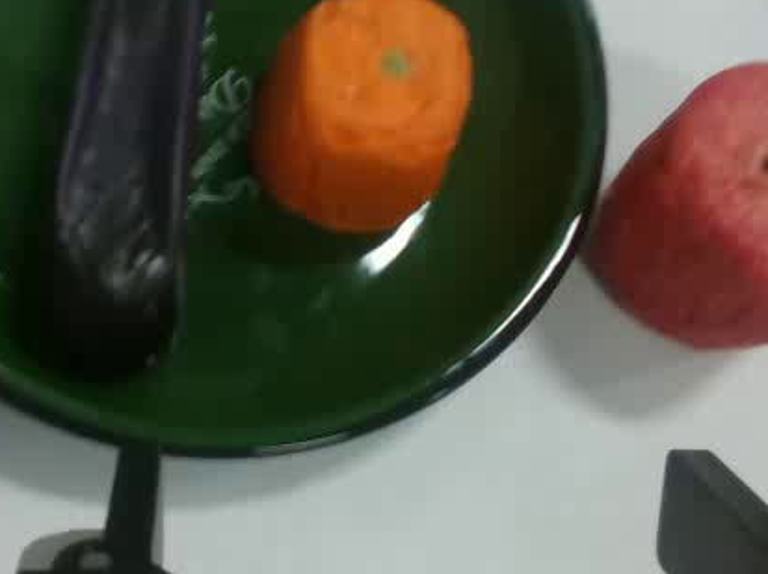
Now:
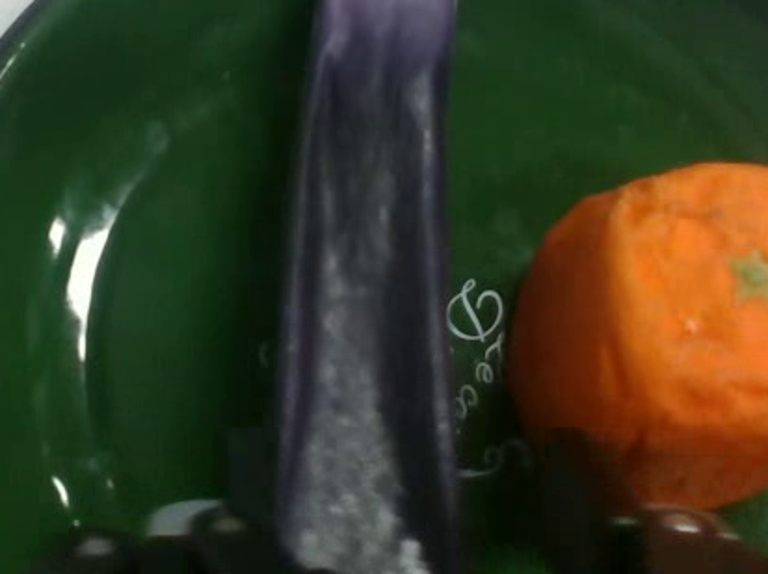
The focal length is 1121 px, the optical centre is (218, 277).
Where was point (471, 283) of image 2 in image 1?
[231, 71]
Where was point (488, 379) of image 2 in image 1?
[235, 137]
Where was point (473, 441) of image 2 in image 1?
[219, 177]
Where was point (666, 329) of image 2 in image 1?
[333, 91]
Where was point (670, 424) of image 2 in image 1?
[329, 153]
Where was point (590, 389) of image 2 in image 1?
[286, 131]
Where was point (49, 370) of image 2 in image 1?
out of view
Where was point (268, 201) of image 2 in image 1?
out of view
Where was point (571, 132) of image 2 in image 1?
out of view
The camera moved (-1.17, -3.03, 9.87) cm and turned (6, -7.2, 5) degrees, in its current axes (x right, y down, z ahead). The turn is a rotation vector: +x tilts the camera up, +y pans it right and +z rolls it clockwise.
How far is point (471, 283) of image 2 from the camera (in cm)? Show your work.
Same point in image 1: (231, 71)
Lens distortion: small
With the camera's turn undone = (231, 71) rotated by (-6, 7.2, -5) degrees = (359, 183)
Shift in x = 359 - 471 = -112 px
Pixels from centre = 359 - 218 = 141 px
Depth = (focal length * move right - pixels from centre * move ahead) / shift = (1121 * (-1.17) - 141 * 9.87) / (-112) = (-1311.57 - 1391.67) / (-112) = -2703.24 / (-112) = 24.1 cm
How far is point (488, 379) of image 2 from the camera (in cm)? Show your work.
Same point in image 1: (235, 137)
Lens distortion: small
With the camera's turn undone = (235, 137) rotated by (-6, 7.2, -5) degrees = (369, 247)
Shift in y = 247 - 379 = -132 px
Pixels from centre = 247 - 277 = -30 px
Depth = (focal length * move down - pixels from centre * move ahead) / shift = (1121 * (-3.03) - (-30) * 9.87) / (-132) = (-3396.63 - (-296.1)) / (-132) = -3100.53 / (-132) = 23.5 cm
